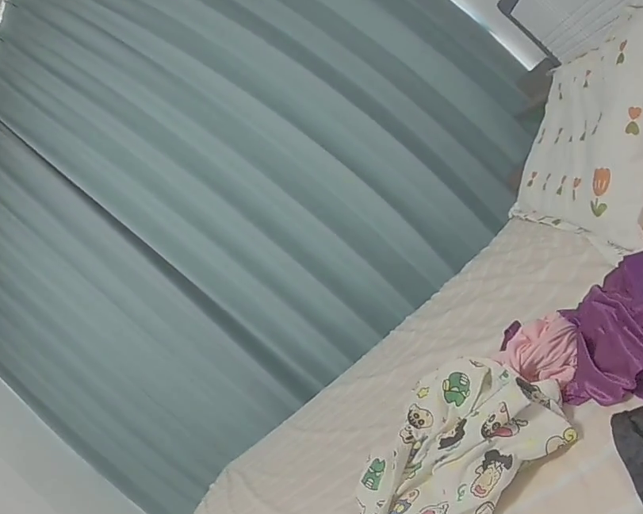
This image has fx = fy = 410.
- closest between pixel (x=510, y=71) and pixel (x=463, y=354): pixel (x=463, y=354)
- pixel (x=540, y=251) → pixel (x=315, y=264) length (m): 1.01
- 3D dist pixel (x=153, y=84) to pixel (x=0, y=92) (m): 1.02
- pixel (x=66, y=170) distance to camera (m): 1.88
